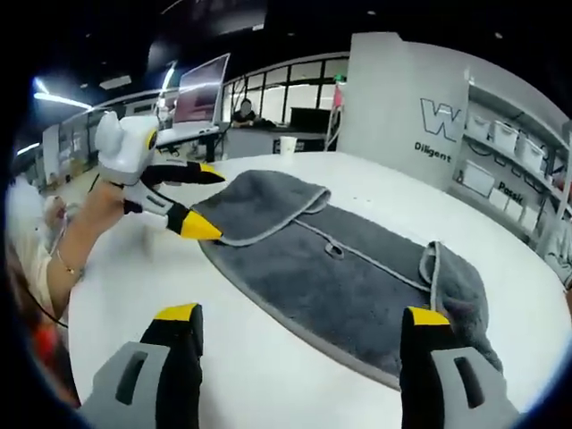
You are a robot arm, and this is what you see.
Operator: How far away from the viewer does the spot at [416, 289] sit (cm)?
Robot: 19.5 centimeters, roughly.
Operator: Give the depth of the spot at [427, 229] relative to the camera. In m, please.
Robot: It's roughly 0.348 meters from the lens.
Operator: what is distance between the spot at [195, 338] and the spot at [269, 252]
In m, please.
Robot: The distance is about 0.169 meters.
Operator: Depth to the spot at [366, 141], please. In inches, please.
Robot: It's 93.9 inches away.
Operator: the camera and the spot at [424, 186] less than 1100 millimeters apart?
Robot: yes
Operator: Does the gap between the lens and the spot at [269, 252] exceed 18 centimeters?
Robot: yes
